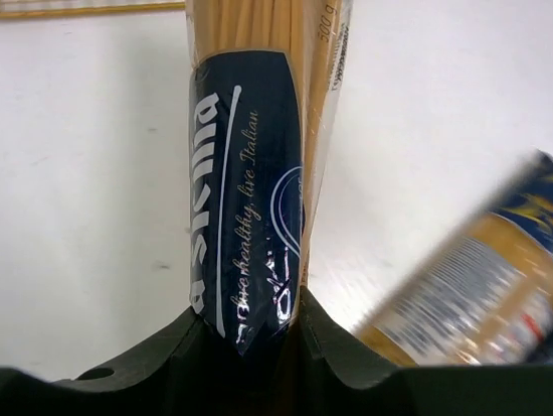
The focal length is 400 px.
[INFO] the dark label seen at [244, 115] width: 34 millimetres
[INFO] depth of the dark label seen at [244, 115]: 121 millimetres
